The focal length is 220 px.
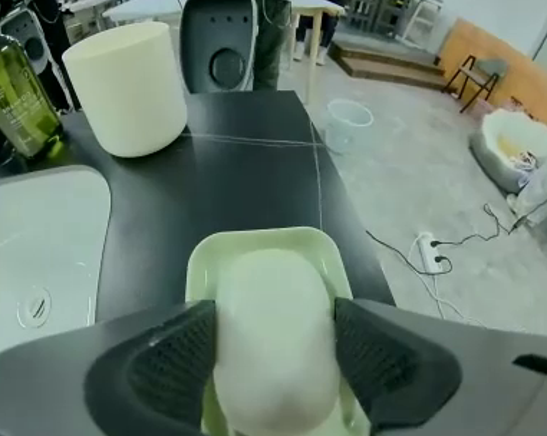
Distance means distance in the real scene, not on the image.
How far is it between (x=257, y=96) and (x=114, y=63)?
0.171 metres

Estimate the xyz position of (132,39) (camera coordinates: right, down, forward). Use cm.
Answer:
(-9.7, -11.9, 10.2)

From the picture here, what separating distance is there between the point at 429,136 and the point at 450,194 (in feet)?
2.218

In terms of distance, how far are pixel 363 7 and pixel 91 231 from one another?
13.677ft

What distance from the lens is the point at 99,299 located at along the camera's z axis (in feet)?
0.399

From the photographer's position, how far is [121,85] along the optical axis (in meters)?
0.113

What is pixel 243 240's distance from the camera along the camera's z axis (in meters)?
0.140

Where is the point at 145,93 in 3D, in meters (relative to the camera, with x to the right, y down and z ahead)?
(-0.094, -0.088, 0.128)

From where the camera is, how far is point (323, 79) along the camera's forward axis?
6.345 feet

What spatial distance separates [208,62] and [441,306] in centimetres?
160.0

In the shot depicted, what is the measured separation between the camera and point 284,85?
1.791m

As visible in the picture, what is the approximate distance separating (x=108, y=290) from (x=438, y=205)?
5.432 ft

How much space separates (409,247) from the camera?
1077mm

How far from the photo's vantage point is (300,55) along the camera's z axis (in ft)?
7.071

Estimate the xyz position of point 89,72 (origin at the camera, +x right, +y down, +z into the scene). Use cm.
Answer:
(-12.4, -9.3, 9.8)

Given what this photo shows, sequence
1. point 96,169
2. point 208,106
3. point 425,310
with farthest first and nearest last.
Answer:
1. point 425,310
2. point 208,106
3. point 96,169

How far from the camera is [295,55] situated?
2150 mm

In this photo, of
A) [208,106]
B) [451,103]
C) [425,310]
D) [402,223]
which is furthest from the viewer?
[451,103]

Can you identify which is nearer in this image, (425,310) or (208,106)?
(208,106)

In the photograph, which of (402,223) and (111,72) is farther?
(402,223)

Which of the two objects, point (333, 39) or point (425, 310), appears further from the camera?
point (333, 39)

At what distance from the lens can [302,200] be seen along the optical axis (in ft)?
0.570

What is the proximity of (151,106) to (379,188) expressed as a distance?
4.505 feet
